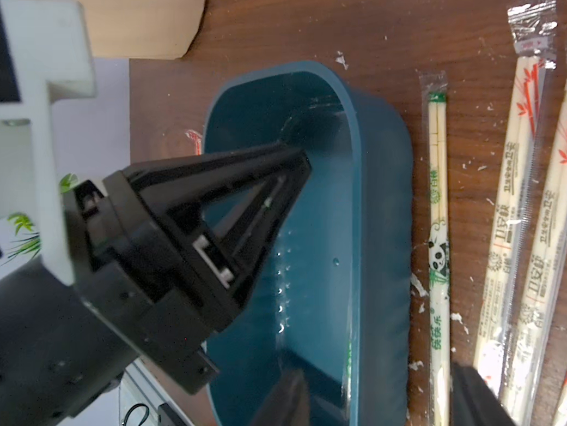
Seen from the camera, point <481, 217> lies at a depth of 7.4 inches.
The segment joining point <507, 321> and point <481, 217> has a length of 2.0 inches.
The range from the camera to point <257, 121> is 11.6 inches.
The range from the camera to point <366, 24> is 9.8 inches.
